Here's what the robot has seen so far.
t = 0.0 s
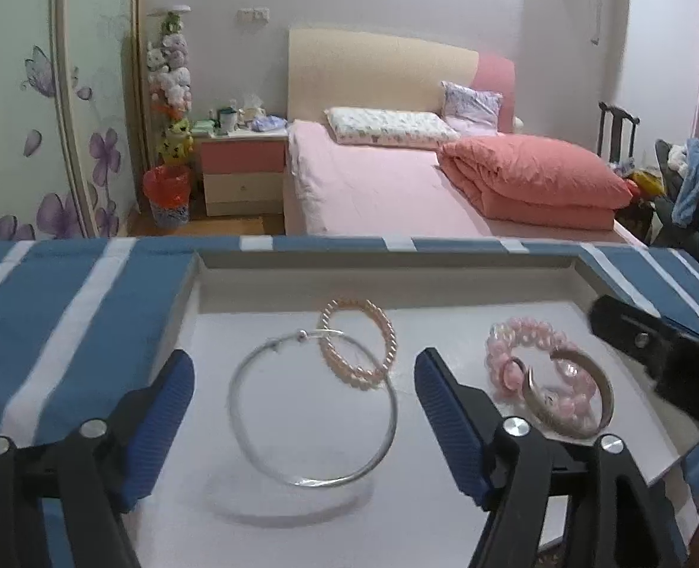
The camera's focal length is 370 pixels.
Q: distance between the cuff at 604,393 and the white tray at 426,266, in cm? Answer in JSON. {"answer_cm": 15.6}
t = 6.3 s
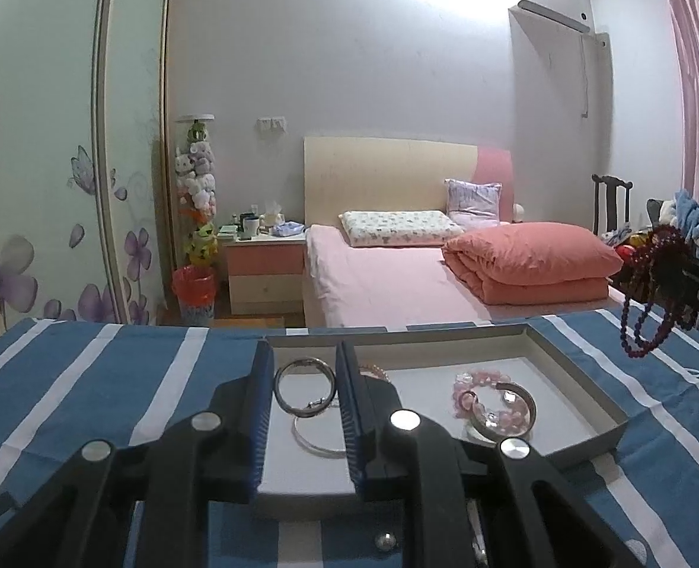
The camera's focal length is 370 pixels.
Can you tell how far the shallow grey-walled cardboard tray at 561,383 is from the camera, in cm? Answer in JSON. {"answer_cm": 34.2}
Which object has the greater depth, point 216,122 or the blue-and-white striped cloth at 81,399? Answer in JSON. {"answer": "point 216,122"}
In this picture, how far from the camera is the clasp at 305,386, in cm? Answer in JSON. {"answer_cm": 34.9}
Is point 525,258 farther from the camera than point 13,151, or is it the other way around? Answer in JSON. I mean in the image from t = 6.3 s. {"answer": "point 525,258"}
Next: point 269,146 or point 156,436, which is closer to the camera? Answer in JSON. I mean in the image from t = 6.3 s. {"answer": "point 156,436"}
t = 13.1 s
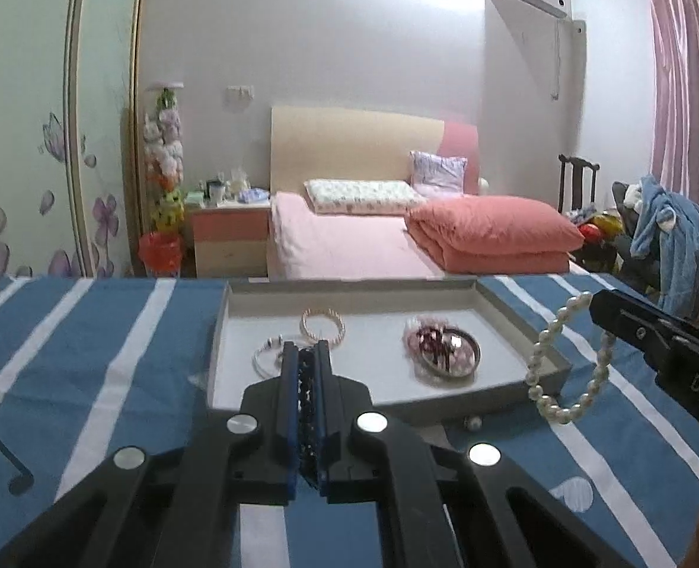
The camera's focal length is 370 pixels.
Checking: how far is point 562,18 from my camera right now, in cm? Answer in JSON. {"answer_cm": 211.9}
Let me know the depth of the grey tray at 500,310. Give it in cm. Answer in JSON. {"answer_cm": 42.3}
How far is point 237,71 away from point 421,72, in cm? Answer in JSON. {"answer_cm": 121.6}
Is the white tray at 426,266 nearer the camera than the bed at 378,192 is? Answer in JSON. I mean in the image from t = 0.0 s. {"answer": true}
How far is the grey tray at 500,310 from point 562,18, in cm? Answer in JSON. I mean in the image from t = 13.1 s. {"answer_cm": 331.7}
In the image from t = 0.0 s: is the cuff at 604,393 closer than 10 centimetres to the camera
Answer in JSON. {"answer": false}
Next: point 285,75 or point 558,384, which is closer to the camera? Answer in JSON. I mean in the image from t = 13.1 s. {"answer": "point 558,384"}
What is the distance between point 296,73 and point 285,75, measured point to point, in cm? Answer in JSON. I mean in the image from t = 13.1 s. {"answer_cm": 7.1}
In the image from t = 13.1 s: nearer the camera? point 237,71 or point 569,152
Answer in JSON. {"answer": "point 237,71"}
